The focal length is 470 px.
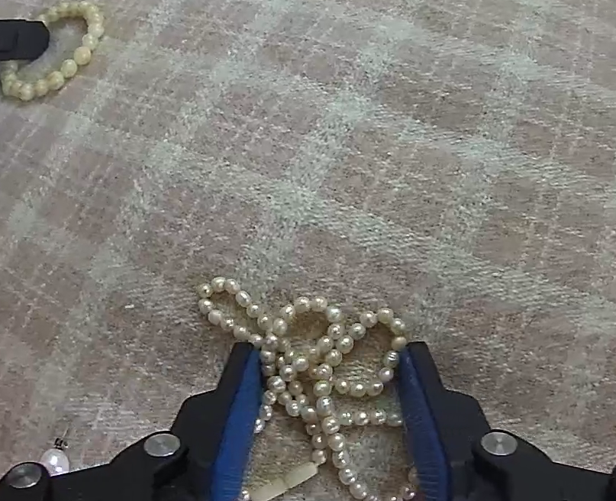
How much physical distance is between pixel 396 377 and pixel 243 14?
142 millimetres

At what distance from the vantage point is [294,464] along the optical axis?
0.368 ft

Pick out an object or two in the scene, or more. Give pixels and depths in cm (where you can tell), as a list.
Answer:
- small pearl earring (58, 461): 11.2 cm
- tangled pearl necklace (325, 377)
- bracelet (66, 56)

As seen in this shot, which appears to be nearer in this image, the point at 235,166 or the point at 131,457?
the point at 131,457

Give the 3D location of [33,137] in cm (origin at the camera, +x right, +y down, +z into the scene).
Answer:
(-10.8, -4.3, 15.7)

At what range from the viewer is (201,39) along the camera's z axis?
0.535 ft

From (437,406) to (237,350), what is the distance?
0.162 ft

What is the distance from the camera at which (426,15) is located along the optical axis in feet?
0.515

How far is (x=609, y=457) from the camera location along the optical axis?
10.1 cm

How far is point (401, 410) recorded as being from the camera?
0.373 ft

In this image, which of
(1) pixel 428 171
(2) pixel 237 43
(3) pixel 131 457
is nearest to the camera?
(3) pixel 131 457

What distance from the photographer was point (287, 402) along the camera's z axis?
0.117 m

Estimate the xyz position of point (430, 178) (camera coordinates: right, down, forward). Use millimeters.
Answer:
(36, -21, 134)

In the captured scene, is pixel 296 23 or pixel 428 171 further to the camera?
pixel 296 23

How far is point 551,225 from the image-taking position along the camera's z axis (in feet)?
0.411

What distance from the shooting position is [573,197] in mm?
127

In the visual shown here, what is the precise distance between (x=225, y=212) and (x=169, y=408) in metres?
0.059

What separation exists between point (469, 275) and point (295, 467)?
69 millimetres
